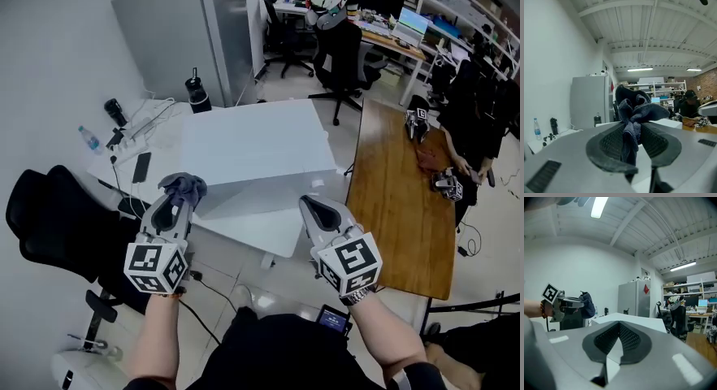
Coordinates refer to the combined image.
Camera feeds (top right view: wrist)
Question: What's the distance from my viewpoint to pixel <588, 52>? (in mm)
Answer: 1312 mm

Question: Say the depth of pixel <586, 97>. (in mm)
Answer: 881 mm

Question: Please report the distance between the lens and pixel <621, 26>. (in mm)
Answer: 1202 mm

